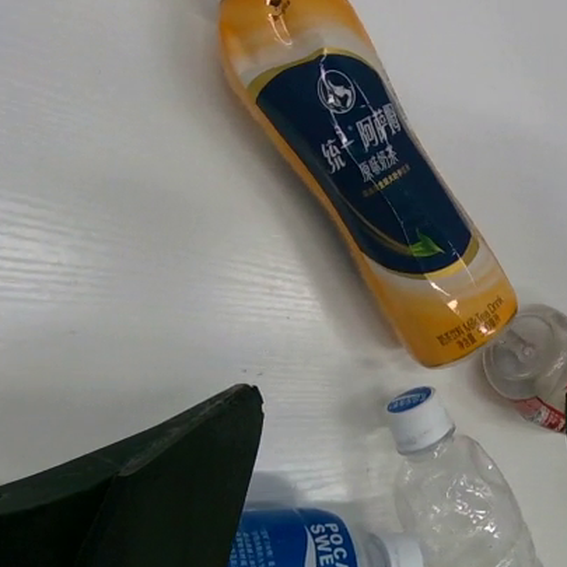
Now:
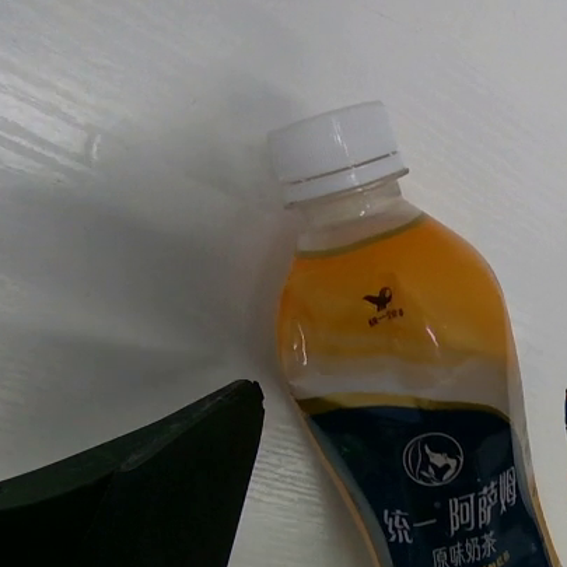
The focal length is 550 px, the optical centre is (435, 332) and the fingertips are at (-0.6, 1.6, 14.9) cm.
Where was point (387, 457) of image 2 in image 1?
[309, 99]
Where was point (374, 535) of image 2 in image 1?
[321, 178]
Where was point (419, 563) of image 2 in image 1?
[355, 181]
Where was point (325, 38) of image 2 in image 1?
out of view
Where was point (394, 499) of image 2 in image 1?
[323, 132]
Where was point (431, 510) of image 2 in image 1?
[348, 132]
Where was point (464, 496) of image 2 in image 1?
[364, 119]
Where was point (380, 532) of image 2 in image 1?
[324, 172]
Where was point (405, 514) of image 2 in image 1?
[334, 141]
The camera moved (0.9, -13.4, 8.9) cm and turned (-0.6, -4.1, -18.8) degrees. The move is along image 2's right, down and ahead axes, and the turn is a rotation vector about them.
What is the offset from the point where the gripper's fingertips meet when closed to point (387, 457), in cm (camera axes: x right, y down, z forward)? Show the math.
In image 1: (309, 99)
Lens distortion: small
Corrected for the turn = (309, 99) rotated by (0.6, 4.1, 18.8) degrees = (431, 73)
Shift in y = 73 - 457 = -384 px
Pixels from centre = 73 - 332 = -259 px
Depth = (focal length * move down - pixels from centre * move ahead) / shift = (550 * (-13.4) - (-259) * 8.9) / (-384) = (-7370 - (-2305.1)) / (-384) = -5064.9 / (-384) = 13.2 cm
Right of the camera = (x - centre x) * depth / focal length = (387 - 435) * 13.2 / 550 = -1.2 cm
Down from the camera = (y - centre y) * depth / focal length = (457 - 332) * 13.2 / 550 = 3.0 cm
Offset = (right, down, depth) - fingertips = (-1.2, 3.0, 13.2) - (-0.6, 1.6, 14.9) = (-0.6, 1.4, -1.7) cm
Between the fingers? yes
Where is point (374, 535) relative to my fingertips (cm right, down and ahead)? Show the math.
In image 1: (321, 178)
Lens distortion: small
Corrected for the turn = (321, 178) rotated by (0.6, 4.1, 18.8) degrees = (417, 151)
Shift in y = 151 - 535 = -384 px
Pixels from centre = 151 - 332 = -181 px
Depth = (focal length * move down - pixels from centre * move ahead) / shift = (550 * (-13.4) - (-181) * 8.9) / (-384) = (-7370 - (-1610.9)) / (-384) = -5759.1 / (-384) = 15.0 cm
Right of the camera = (x - centre x) * depth / focal length = (374 - 435) * 15.0 / 550 = -1.7 cm
Down from the camera = (y - centre y) * depth / focal length = (535 - 332) * 15.0 / 550 = 5.5 cm
Offset = (right, down, depth) - fingertips = (-1.7, 5.5, 15.0) - (-0.6, 1.6, 14.9) = (-1.1, 3.9, 0.1) cm
Between the fingers? no
